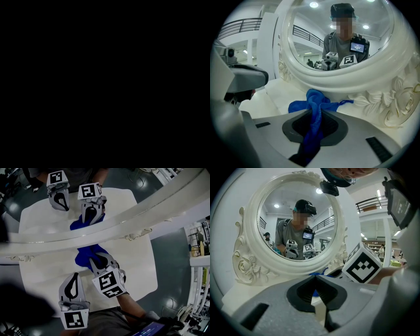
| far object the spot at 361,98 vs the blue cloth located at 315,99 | blue cloth located at 315,99 |
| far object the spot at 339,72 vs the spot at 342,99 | spot at 342,99 |
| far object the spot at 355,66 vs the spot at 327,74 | spot at 327,74 |
